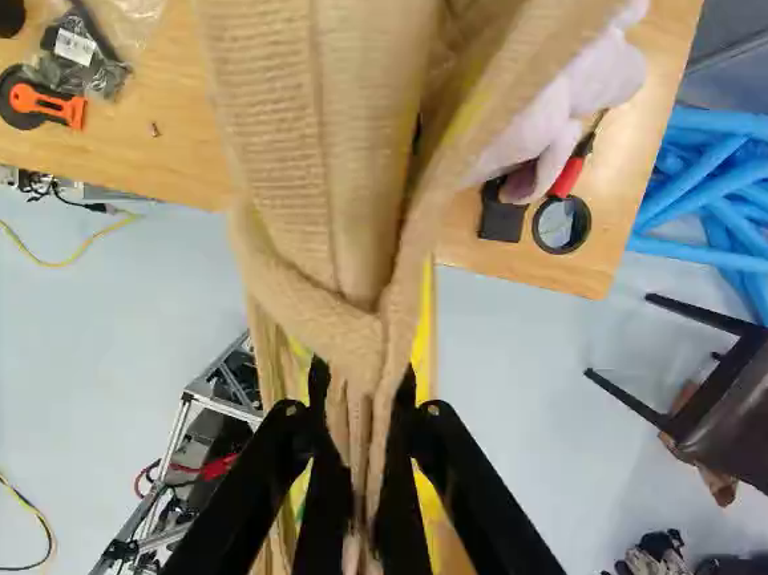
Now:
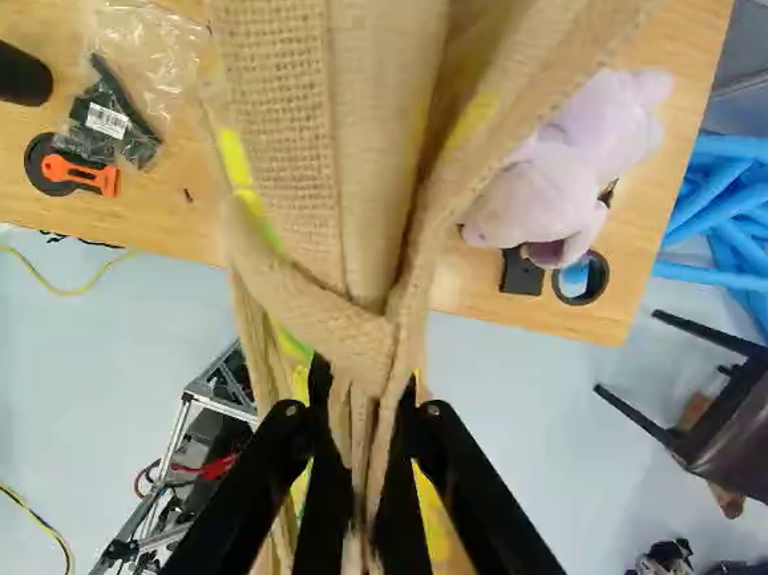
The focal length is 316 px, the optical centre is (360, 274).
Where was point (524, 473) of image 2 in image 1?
[513, 458]
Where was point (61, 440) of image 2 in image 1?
[45, 416]
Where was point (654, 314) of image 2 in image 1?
[647, 297]
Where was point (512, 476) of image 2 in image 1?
[500, 460]
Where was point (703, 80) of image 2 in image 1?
[688, 20]
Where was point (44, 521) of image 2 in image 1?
[27, 499]
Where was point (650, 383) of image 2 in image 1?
[642, 367]
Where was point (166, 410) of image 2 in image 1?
[151, 387]
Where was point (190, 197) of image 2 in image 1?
[158, 131]
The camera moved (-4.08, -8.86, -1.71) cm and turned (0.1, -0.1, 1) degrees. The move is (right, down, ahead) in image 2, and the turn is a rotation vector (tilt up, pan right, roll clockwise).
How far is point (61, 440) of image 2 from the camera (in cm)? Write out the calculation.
In image 1: (45, 416)
Lens distortion: too large to triangulate
Depth ≈ 134.3 cm
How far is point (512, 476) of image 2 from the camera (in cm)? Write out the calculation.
In image 1: (500, 460)
Lens distortion: small
Without the rotation = (500, 460) rotated by (-0.1, 0.1, -1) degrees = (504, 458)
Disparity in y = 458 − 476 = -18 px
Pixels from centre = 458 − 274 = 184 px
Depth = (focal length × move down − pixels from centre × move ahead) ÷ disparity = (316 × (-8.86) − 184 × (-1.71)) ÷ (-18) = (-2799.76 − (-314.64)) ÷ (-18) = -2485.12 ÷ (-18) = 138.1 cm
